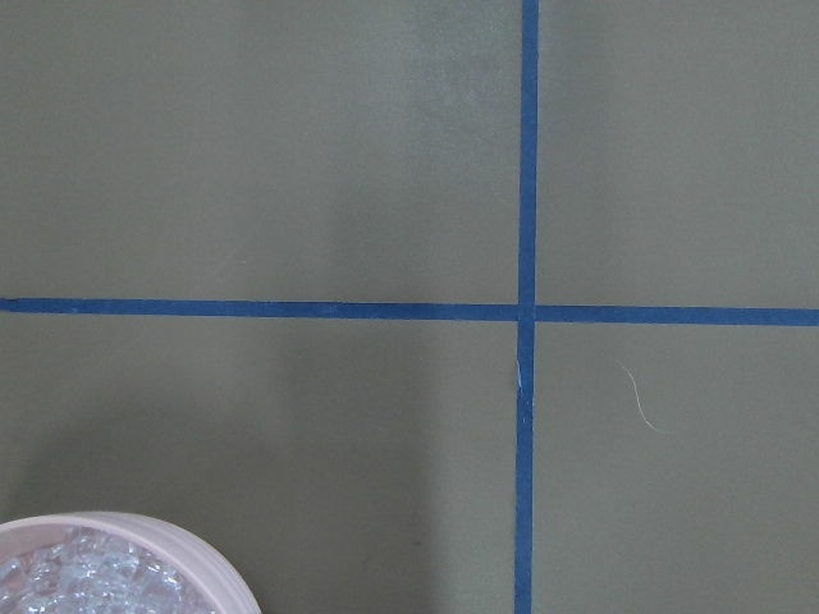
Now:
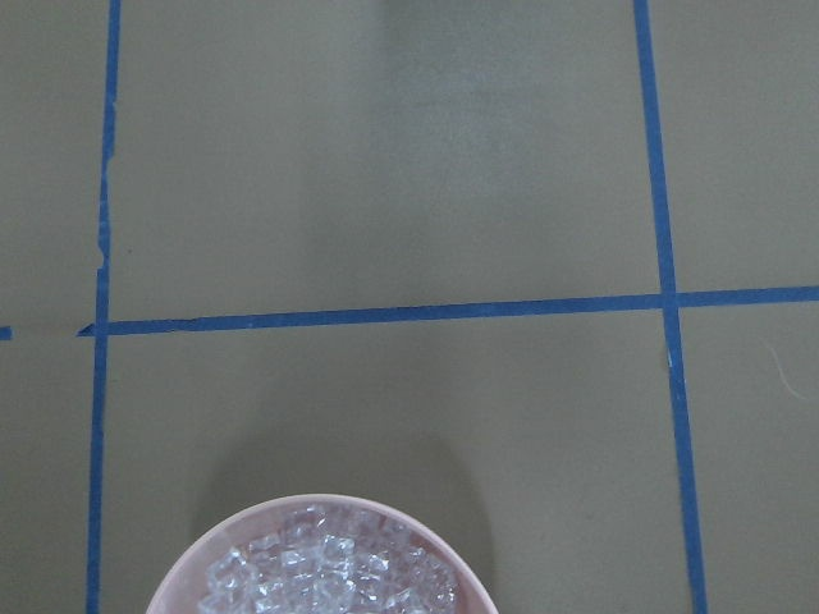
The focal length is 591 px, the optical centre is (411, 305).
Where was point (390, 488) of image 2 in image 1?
[210, 497]
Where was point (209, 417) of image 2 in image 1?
[25, 407]
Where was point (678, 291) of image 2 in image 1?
[537, 303]
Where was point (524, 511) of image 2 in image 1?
[348, 531]
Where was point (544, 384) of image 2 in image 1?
[383, 396]
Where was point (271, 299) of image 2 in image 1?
[99, 283]
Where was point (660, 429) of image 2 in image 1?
[502, 453]
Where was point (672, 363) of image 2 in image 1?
[522, 383]
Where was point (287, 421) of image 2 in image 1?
[106, 417]
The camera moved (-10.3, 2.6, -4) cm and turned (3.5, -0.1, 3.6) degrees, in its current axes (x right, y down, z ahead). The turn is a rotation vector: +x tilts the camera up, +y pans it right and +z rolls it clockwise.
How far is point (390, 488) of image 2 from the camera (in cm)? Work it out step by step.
Same point in image 1: (210, 497)
Lens distortion: small
With the camera's turn undone = (210, 497) rotated by (-3.5, 0.1, -3.6) degrees = (220, 550)
Disparity in x = 220 - 390 = -170 px
Pixels from centre = 220 - 411 = -191 px
Depth = (focal length · move right - pixels from centre · move ahead) / disparity = (591 · (-10.3) - (-191) · (-4)) / (-170) = (-6087.3 - 764) / (-170) = -6851.3 / (-170) = 40.3 cm
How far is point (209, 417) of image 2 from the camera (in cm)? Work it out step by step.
Same point in image 1: (25, 407)
Lens distortion: small
With the camera's turn undone = (25, 407) rotated by (-3.5, 0.1, -3.6) degrees = (30, 469)
Disparity in x = 30 - 209 = -179 px
Pixels from centre = 30 - 411 = -381 px
Depth = (focal length · move right - pixels from centre · move ahead) / disparity = (591 · (-10.3) - (-381) · (-4)) / (-179) = (-6087.3 - 1524) / (-179) = -7611.3 / (-179) = 42.5 cm
